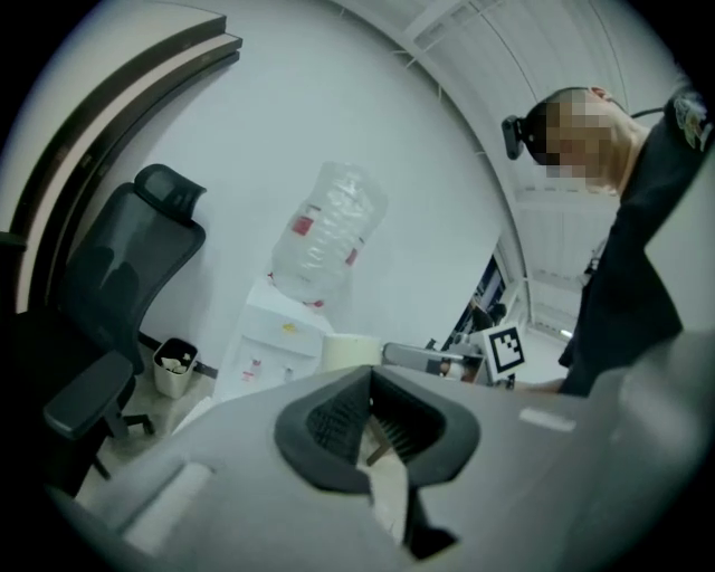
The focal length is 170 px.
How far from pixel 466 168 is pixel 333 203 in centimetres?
145.2

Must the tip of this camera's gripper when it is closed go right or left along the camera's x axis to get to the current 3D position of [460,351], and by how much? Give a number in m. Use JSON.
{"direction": "right", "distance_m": 0.129}

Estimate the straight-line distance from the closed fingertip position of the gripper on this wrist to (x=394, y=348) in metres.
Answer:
0.11

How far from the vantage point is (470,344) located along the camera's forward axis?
0.20 meters

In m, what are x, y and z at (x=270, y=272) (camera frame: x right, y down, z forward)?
(-0.307, -0.040, 0.513)

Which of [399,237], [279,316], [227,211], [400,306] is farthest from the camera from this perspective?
[400,306]

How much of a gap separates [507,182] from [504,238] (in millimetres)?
933

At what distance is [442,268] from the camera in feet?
4.32

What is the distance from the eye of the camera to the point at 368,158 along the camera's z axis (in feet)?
2.72

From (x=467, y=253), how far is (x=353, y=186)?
1.40 meters

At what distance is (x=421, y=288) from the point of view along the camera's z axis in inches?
49.50

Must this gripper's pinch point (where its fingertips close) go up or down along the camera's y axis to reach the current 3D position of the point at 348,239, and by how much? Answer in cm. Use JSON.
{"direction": "up", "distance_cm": 18.9}

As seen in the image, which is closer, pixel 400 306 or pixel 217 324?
pixel 217 324

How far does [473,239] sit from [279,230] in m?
1.62

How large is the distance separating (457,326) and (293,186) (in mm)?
2516

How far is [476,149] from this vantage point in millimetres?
1175

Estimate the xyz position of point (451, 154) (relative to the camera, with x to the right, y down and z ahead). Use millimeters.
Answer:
(708, -1048, 1070)

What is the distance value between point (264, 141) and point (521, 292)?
457.8 centimetres

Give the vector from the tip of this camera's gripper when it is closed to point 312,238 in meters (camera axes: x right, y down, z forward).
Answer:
(-0.157, -0.185, 0.354)

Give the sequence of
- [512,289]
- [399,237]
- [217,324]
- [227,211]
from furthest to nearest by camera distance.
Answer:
1. [512,289]
2. [399,237]
3. [217,324]
4. [227,211]

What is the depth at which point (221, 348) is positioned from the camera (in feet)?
2.41

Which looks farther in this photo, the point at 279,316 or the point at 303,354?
the point at 303,354

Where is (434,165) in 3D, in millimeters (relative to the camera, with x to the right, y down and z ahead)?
(507, -863, 1026)

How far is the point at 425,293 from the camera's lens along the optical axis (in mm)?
1290

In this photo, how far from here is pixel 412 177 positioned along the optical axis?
3.209 ft

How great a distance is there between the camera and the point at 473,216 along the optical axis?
1.35 m
